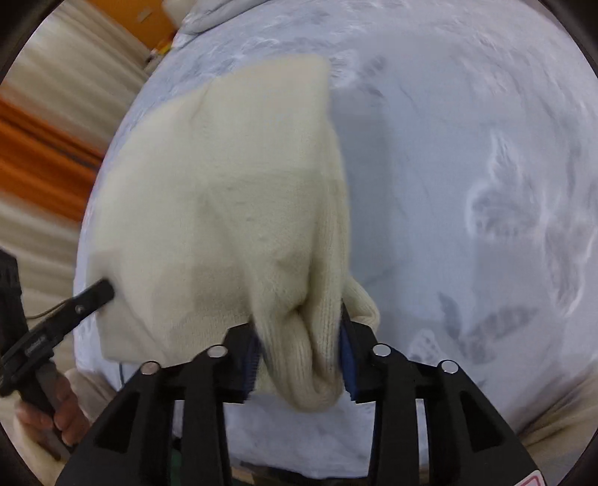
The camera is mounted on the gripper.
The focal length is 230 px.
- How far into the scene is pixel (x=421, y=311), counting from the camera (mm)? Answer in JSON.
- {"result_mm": 118}
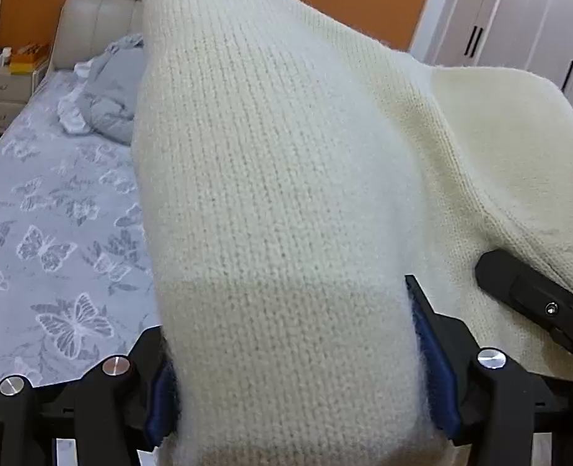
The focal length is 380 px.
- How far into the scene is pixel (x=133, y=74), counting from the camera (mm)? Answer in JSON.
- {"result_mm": 1301}
